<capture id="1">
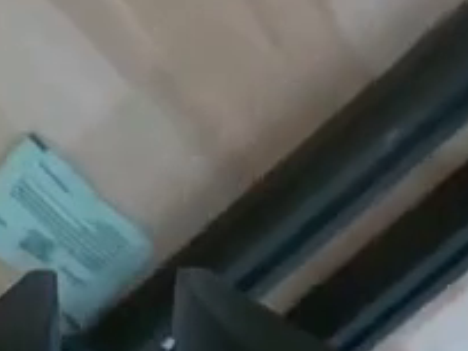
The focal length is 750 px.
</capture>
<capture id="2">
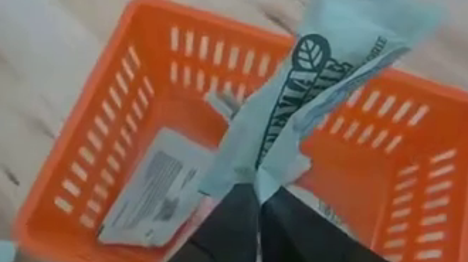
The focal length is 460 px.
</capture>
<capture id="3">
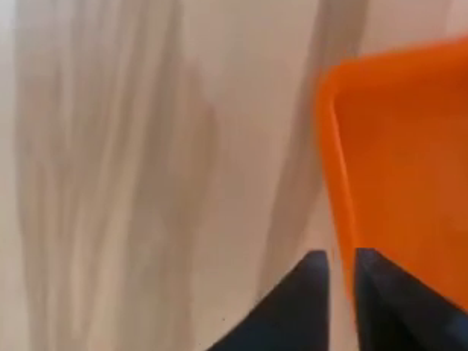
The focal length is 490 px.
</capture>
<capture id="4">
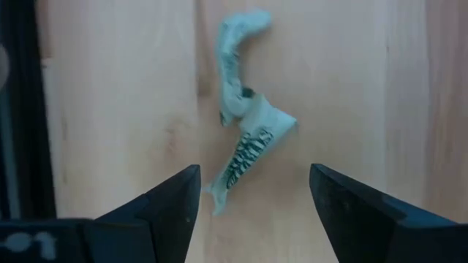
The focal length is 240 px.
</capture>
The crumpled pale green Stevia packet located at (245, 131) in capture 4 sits 10.9 cm from the camera.
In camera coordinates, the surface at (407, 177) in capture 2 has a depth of 21.4 cm.
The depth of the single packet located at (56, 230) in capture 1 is 21.6 cm.
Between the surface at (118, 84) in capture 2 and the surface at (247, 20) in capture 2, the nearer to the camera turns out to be the surface at (118, 84) in capture 2.
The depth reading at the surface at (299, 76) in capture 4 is 11.0 cm.
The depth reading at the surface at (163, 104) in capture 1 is 21.6 cm.
